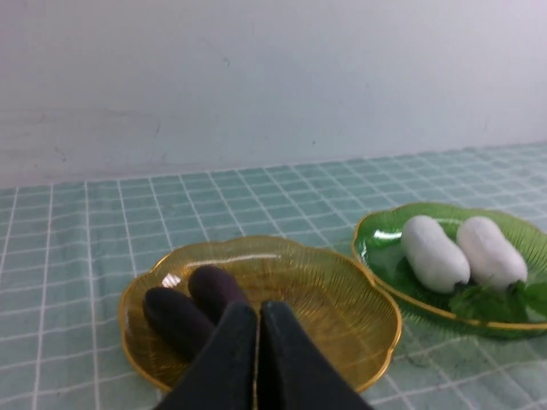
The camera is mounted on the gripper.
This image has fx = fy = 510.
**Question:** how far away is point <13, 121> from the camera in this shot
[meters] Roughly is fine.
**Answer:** 0.69

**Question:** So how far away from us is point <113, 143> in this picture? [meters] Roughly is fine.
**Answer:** 0.76

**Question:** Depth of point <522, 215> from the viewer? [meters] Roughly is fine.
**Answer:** 0.74

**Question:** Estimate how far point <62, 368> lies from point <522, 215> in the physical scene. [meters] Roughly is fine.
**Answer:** 0.63

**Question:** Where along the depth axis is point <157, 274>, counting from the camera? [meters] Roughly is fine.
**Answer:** 0.50

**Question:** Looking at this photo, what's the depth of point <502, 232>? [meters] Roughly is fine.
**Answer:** 0.64

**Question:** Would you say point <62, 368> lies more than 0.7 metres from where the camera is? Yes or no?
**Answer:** no

